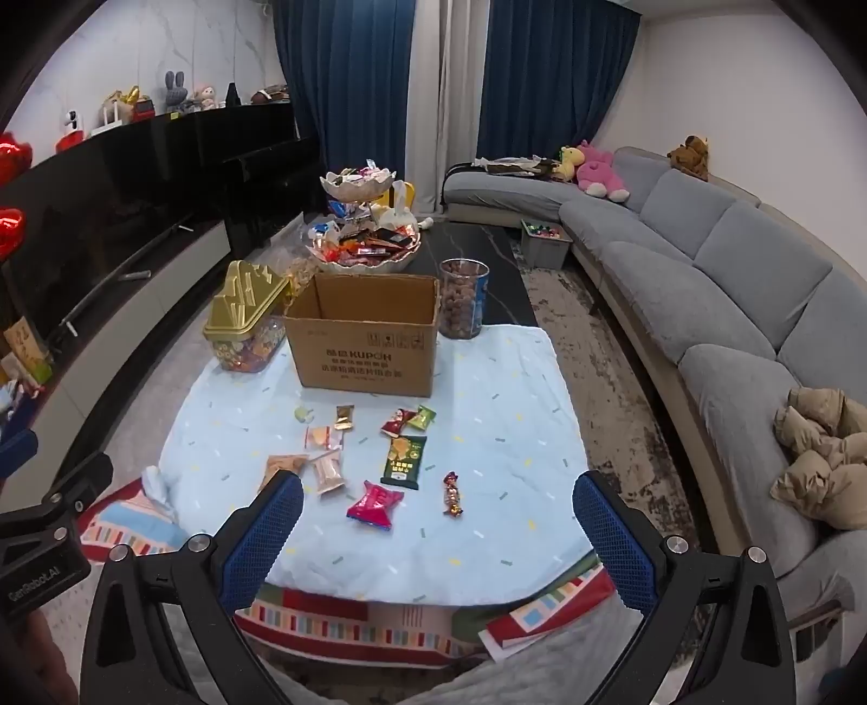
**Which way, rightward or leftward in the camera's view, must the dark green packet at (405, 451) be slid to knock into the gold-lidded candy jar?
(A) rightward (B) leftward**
(B) leftward

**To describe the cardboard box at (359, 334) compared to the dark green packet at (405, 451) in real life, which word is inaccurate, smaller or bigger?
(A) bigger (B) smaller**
(B) smaller

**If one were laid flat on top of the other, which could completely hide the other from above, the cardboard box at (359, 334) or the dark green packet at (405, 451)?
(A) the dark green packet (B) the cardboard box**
(B) the cardboard box

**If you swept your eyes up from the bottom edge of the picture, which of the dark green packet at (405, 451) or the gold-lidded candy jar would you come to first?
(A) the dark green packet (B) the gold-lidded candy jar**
(A) the dark green packet

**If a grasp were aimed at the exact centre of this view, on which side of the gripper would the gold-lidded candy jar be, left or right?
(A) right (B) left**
(B) left

